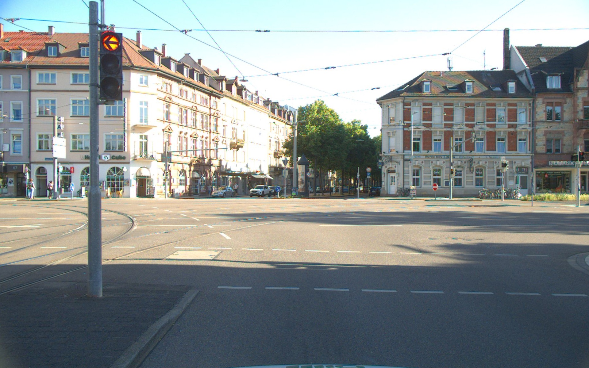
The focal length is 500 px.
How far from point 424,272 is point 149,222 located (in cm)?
1165

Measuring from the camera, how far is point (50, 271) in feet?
25.8

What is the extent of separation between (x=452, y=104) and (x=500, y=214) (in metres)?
37.8

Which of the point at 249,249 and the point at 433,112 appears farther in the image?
the point at 433,112

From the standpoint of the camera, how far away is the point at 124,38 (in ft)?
20.2

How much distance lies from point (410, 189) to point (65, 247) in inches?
1805

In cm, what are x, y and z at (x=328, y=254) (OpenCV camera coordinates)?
(60, 145, 1028)

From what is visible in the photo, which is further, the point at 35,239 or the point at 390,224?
the point at 390,224

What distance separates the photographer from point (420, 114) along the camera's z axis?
58058 mm

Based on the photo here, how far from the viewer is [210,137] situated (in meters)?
73.3

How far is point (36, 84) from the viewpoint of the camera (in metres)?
57.0

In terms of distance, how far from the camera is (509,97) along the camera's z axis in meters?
57.6

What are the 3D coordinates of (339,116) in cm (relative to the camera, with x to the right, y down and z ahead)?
(583, -893, 7132)

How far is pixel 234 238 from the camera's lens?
12574 mm

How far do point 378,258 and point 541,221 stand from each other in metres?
11.9

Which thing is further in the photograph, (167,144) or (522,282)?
(167,144)

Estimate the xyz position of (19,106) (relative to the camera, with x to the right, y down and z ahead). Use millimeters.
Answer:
(-32271, -8193, 57171)

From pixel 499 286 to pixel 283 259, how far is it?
388cm

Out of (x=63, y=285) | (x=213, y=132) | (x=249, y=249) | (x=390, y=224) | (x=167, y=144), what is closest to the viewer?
(x=63, y=285)

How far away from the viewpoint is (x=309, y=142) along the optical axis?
6653cm

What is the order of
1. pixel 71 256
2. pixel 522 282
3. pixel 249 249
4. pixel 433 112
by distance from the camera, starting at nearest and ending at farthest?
pixel 522 282
pixel 71 256
pixel 249 249
pixel 433 112

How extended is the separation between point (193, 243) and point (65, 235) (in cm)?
411

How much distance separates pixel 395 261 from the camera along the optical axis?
947cm
